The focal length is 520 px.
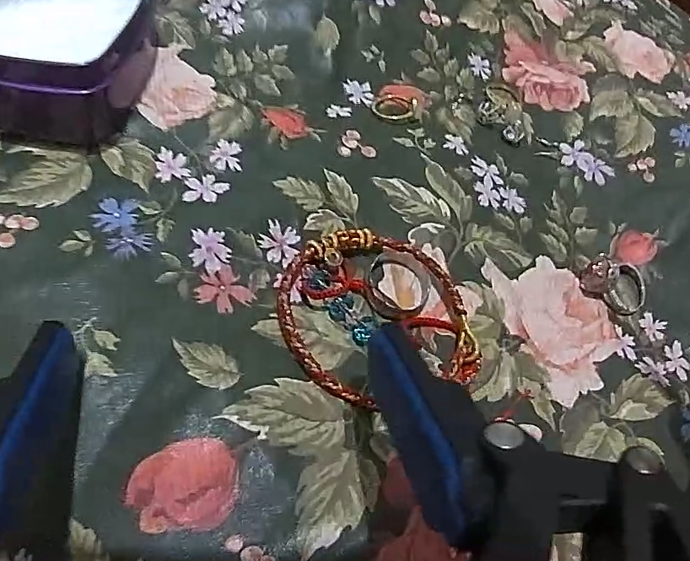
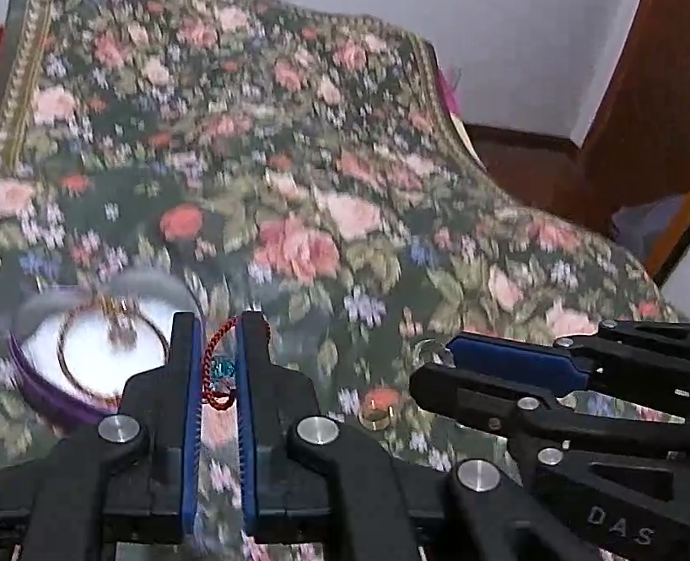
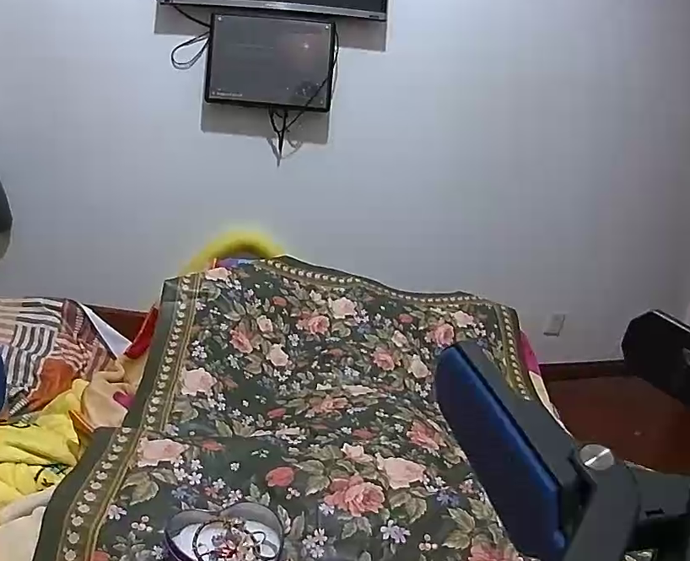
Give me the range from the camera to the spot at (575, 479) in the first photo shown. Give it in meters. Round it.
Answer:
About 0.08 m
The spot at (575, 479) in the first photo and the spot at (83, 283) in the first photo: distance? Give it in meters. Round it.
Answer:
About 0.13 m
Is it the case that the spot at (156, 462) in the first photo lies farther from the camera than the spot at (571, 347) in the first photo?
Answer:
No
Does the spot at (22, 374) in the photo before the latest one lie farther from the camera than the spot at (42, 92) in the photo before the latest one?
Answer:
No
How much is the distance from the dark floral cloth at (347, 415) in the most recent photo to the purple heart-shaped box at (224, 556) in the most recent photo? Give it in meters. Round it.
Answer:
About 0.32 m
